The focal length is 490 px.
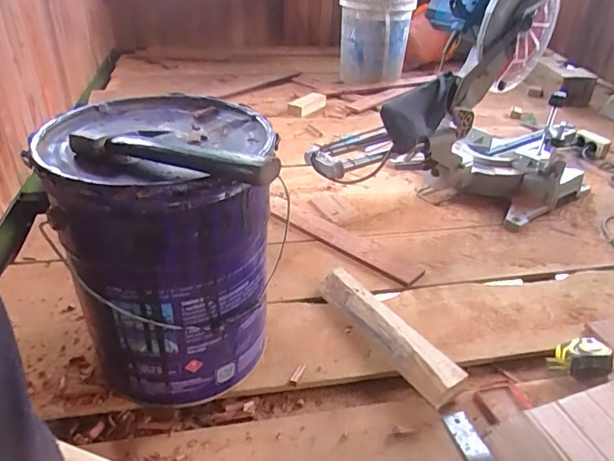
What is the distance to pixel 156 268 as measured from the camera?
0.572 metres

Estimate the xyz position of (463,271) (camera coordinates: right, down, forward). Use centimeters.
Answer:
(32.2, 8.3, 99.6)

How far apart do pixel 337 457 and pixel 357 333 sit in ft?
0.727

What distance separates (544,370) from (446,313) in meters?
0.184

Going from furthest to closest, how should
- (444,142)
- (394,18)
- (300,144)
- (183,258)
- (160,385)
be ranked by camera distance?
1. (394,18)
2. (300,144)
3. (444,142)
4. (160,385)
5. (183,258)

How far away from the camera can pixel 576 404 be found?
2.321ft

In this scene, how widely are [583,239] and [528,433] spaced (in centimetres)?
61.8

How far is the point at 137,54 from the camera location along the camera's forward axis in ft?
7.218

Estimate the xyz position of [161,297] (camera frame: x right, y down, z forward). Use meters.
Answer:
(-0.178, 0.082, 0.593)

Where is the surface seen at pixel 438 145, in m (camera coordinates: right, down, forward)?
(0.301, -0.193, 1.108)

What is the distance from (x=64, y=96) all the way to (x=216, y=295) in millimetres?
1268

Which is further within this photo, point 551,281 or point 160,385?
point 551,281

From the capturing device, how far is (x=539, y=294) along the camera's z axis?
0.951 m

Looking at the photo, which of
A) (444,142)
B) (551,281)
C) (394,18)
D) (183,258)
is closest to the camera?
(183,258)

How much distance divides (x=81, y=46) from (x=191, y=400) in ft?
5.261

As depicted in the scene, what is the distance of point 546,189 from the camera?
1.216 metres

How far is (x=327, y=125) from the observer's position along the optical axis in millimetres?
1646

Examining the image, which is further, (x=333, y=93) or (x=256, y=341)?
(x=333, y=93)

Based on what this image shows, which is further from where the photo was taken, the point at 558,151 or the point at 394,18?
the point at 394,18

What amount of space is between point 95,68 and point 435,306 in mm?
1767

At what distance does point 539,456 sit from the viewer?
644 millimetres

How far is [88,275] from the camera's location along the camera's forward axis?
0.581 m

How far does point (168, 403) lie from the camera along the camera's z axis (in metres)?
0.709
